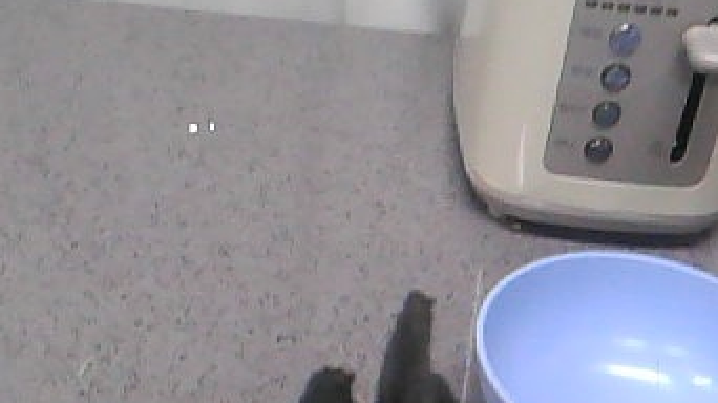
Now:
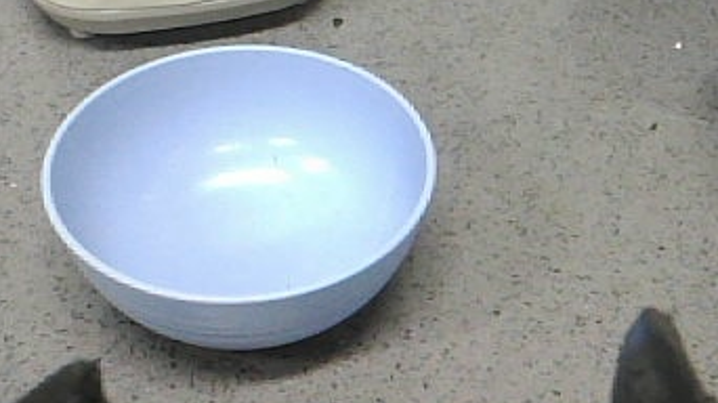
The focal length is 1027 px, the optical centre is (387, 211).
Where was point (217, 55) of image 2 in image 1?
[632, 259]
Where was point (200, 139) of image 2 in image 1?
[597, 327]
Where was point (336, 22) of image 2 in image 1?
out of view
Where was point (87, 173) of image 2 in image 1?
[504, 328]
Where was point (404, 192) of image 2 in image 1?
out of view
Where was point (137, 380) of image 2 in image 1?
out of view
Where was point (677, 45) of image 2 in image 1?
out of view
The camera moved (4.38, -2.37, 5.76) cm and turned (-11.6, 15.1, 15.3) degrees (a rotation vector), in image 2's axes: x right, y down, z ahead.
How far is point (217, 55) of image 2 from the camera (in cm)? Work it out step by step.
Match in image 1: (632, 259)
Lens distortion: small
Corrected for the turn = (632, 259) rotated by (11.6, -15.1, -15.3) degrees = (337, 22)
Shift in x = 337 - 217 = 120 px
Pixels from centre = 337 - 387 = -50 px
Depth = (focal length * move right - pixels from centre * move ahead) / shift = (1027 * 4.38 - (-50) * 5.76) / 120 = (4498.26 - (-288)) / 120 = 4786.26 / 120 = 39.9 cm
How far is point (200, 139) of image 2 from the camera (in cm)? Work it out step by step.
Match in image 1: (597, 327)
Lens distortion: small
Corrected for the turn = (597, 327) rotated by (11.6, -15.1, -15.3) degrees = (321, 97)
Shift in x = 321 - 200 = 121 px
Pixels from centre = 321 - 387 = -66 px
Depth = (focal length * move right - pixels from centre * move ahead) / shift = (1027 * 4.38 - (-66) * 5.76) / 121 = (4498.26 - (-380.16)) / 121 = 4878.42 / 121 = 40.3 cm
